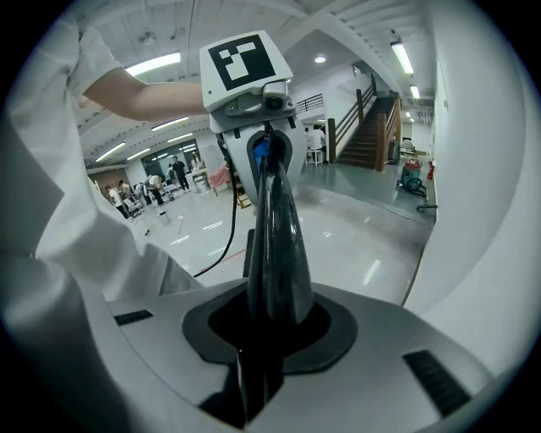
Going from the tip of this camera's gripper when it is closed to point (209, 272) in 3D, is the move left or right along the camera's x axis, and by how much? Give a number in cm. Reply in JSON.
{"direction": "left", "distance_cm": 66.7}

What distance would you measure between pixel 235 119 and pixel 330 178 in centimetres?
259.3

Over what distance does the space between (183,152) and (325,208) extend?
5.959m

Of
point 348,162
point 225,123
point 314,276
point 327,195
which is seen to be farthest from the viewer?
point 348,162

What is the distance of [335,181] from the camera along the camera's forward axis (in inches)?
86.06

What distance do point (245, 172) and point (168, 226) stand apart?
10.410 ft

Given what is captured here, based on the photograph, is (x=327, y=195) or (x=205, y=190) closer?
(x=327, y=195)

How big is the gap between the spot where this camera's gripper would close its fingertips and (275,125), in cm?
15.5

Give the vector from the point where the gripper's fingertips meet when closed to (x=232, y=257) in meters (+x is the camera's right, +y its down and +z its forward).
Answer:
(-0.441, 0.425, 1.261)

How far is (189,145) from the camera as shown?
458.4 centimetres

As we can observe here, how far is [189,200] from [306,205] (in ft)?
12.105

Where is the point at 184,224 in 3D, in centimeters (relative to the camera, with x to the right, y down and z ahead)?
(-177.8, 19.1, 229.0)

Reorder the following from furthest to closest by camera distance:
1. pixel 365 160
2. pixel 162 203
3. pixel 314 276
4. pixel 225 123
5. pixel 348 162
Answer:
pixel 162 203 > pixel 348 162 > pixel 365 160 > pixel 314 276 > pixel 225 123

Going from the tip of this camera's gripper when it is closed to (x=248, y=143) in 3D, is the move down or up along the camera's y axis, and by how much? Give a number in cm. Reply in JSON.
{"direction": "up", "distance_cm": 13.2}

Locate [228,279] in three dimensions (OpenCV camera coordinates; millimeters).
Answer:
(-425, 623, 1126)

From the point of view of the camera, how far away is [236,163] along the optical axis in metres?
0.131

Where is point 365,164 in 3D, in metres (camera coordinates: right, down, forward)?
(2.385, -1.302, 2.744)

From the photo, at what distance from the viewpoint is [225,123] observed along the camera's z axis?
0.119m

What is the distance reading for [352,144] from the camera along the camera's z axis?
337.6 centimetres

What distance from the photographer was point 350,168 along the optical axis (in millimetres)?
2810

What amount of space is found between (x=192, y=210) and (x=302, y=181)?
2.703 m

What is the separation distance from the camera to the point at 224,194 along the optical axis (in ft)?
11.339

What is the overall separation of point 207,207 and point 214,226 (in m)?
1.052

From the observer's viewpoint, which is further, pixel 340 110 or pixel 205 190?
pixel 205 190

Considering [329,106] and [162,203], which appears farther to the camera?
[162,203]

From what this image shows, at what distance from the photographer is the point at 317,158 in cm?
363.4

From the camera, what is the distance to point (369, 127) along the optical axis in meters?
3.086
